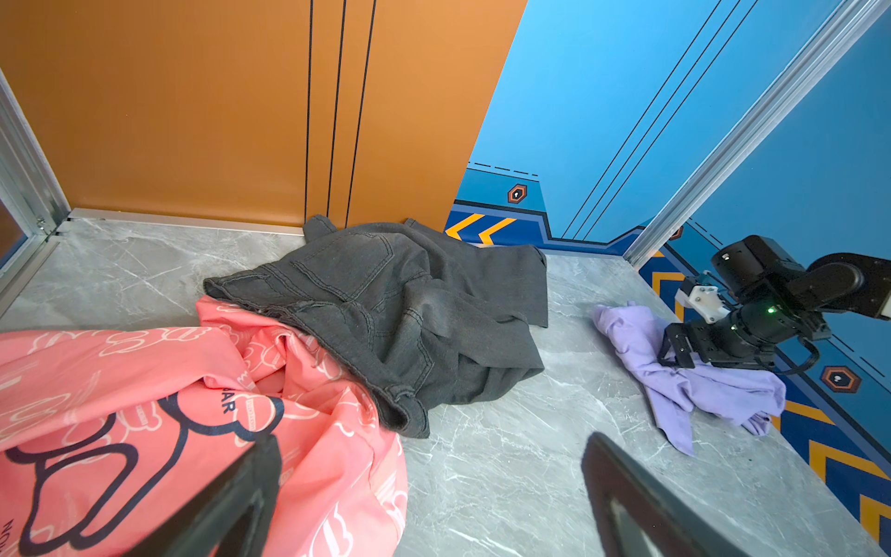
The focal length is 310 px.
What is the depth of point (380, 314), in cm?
40.0
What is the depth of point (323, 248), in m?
0.48
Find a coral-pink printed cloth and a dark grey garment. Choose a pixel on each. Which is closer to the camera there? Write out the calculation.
Coral-pink printed cloth: pixel (121, 386), depth ≈ 20.3 cm
Dark grey garment: pixel (386, 298), depth ≈ 42.6 cm
Compare the depths: 20.3 < 42.6
Answer: coral-pink printed cloth
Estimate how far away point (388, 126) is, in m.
0.49
